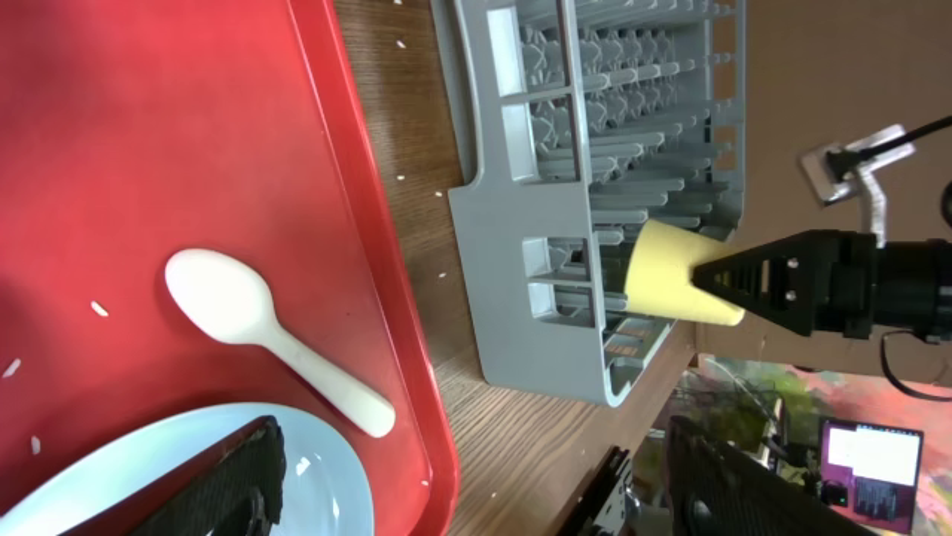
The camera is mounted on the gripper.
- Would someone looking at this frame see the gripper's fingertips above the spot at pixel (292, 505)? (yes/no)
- Yes.
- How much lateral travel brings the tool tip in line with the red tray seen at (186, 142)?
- Maybe 12.1 cm left.
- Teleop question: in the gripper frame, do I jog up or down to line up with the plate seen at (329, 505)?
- To aim directly at the plate seen at (329, 505), the end effector must shift, in its own frame, down.
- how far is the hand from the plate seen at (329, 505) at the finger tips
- About 21.1 cm.
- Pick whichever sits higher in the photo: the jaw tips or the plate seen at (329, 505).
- In the photo, the jaw tips appear higher than the plate seen at (329, 505).
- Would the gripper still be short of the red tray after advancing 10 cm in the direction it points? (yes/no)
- yes
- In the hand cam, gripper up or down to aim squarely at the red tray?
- It has to go up to point at the red tray.
